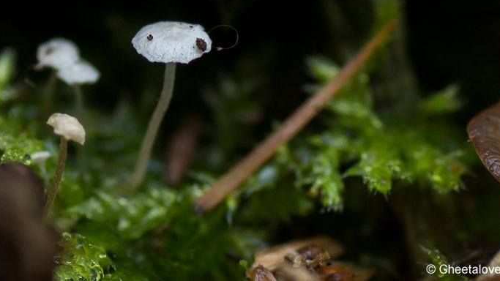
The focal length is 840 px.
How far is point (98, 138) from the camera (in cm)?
14.8
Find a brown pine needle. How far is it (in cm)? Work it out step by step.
Location: (289, 126)
Opposite edges: (198, 211), (394, 25)
Apparent size = sqrt((394 - 198)^2 + (211 - 25)^2) = 270 px
Actual size: about 4.2 cm
Distance = focal length * actual size / apparent size = 840 * 4.2 / 270 = 13.1 cm
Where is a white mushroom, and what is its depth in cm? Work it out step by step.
Location: (168, 53)
Opposite edges: (134, 188), (178, 23)
Apparent size = sqrt((178 - 134)^2 + (188 - 23)^2) = 171 px
Actual size: about 2.2 cm
Distance = focal length * actual size / apparent size = 840 * 2.2 / 171 = 10.8 cm
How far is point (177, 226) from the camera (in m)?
0.121
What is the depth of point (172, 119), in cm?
15.8
